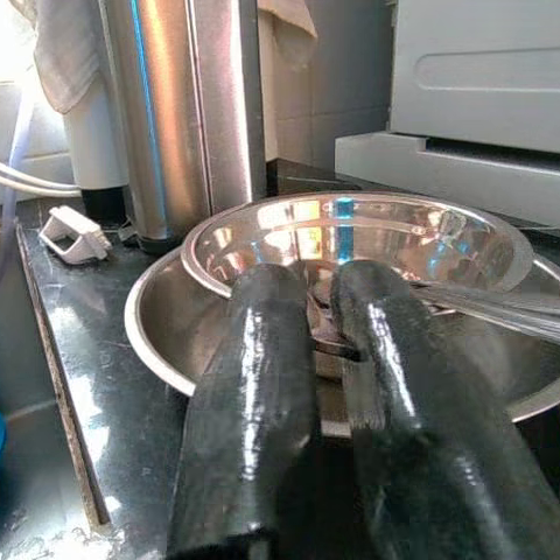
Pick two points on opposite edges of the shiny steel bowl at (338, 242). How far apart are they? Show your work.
Real size ≈ 15.3 cm
Edge pixels: (182, 246), (525, 238)
Apparent size = √((525 - 182)² + (246 - 238)²) = 343 px
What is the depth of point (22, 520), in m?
0.401
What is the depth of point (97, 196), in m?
0.424
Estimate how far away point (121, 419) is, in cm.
18.6
